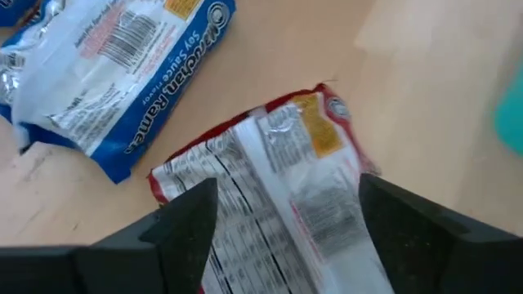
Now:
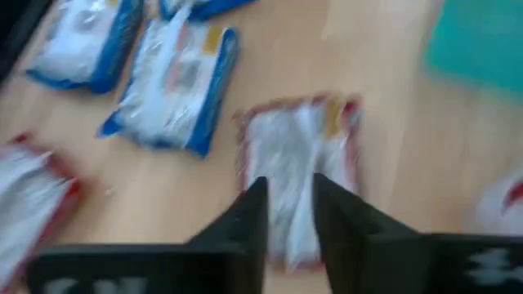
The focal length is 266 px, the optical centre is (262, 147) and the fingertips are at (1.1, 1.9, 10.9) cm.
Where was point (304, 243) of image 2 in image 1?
out of view
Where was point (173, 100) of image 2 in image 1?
[95, 68]
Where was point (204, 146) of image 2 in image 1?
[122, 165]
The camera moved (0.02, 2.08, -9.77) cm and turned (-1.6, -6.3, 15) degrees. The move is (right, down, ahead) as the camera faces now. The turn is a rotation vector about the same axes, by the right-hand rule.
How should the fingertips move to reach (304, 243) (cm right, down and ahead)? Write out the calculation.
In image 1: out of view, so can't triangulate
Depth ~ 19.1 cm
Right of the camera = (x - centre x) * depth / focal length = (304 - 262) * 19.1 / 266 = 3.0 cm
Down from the camera = (y - centre y) * depth / focal length = (243 - 147) * 19.1 / 266 = 6.9 cm
From the fingertips = (right, down, depth) - fingertips = (3.0, 6.9, 19.1) - (1.1, 1.9, 10.9) = (1.9, 5.0, 8.2) cm
Is that point where the fingertips would close? no
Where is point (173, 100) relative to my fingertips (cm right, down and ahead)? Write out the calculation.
In image 1: (95, 68)
Lens distortion: small
With the camera's turn undone = (95, 68) rotated by (1.6, 6.3, -15) degrees = (118, 105)
Parallax in x = 118 - 173 = -55 px
Pixels from centre = 118 - 262 = -144 px
Depth = (focal length * move right - pixels from centre * move ahead) / parallax = (266 * 0.02 - (-144) * (-9.77)) / (-55) = (5.32 - 1406.88) / (-55) = -1401.56 / (-55) = 25.5 cm
Right of the camera = (x - centre x) * depth / focal length = (173 - 262) * 25.5 / 266 = -8.5 cm
Down from the camera = (y - centre y) * depth / focal length = (100 - 147) * 25.5 / 266 = -4.5 cm
From the fingertips = (right, down, depth) - fingertips = (-8.5, -4.5, 25.5) - (1.1, 1.9, 10.9) = (-9.6, -6.4, 14.6) cm
Is that point where the fingertips would close? no
